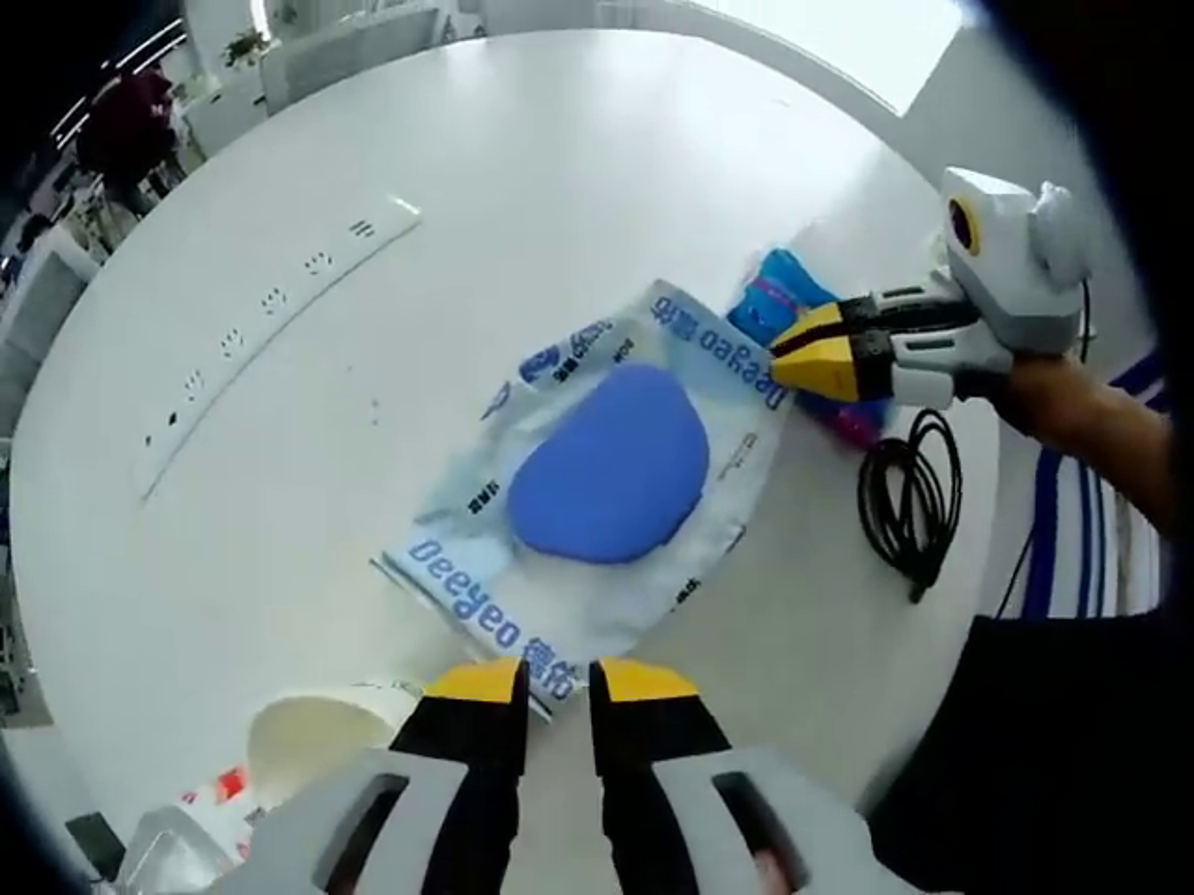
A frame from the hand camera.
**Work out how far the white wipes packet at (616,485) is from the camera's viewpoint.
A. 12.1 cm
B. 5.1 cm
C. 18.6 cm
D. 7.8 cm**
C. 18.6 cm

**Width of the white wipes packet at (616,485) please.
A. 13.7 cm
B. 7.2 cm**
A. 13.7 cm

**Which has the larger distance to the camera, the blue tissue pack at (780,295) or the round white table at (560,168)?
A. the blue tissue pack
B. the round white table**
B. the round white table

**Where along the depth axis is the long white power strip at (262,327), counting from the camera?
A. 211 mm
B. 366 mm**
A. 211 mm

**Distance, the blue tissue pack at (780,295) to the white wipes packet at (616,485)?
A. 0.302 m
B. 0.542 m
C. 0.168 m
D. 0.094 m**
C. 0.168 m

